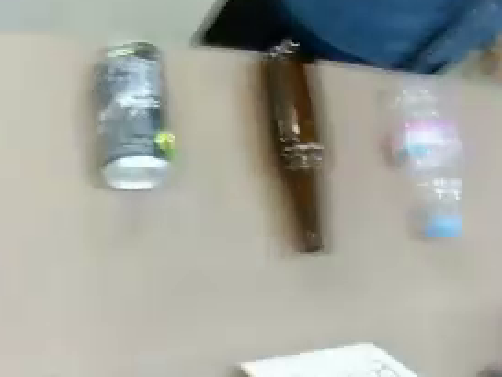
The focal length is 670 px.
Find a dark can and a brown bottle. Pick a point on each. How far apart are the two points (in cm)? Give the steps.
Dark can: pixel (131, 118), depth ≈ 50.9 cm
Brown bottle: pixel (296, 148), depth ≈ 56.6 cm
Gap in the image plane ≈ 13.8 cm
Depth gap = 56.6 − 50.9 = 5.7 cm
Distance = √(gap in the image plane² + depth gap²) = √(13.8² + 5.7²) = 14.9 cm
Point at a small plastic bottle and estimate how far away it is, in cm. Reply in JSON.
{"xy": [425, 155], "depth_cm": 64.0}
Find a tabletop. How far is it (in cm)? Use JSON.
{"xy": [68, 295], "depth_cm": 49.7}
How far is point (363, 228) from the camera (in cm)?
62.2
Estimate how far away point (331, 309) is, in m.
0.58
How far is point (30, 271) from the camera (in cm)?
49.2
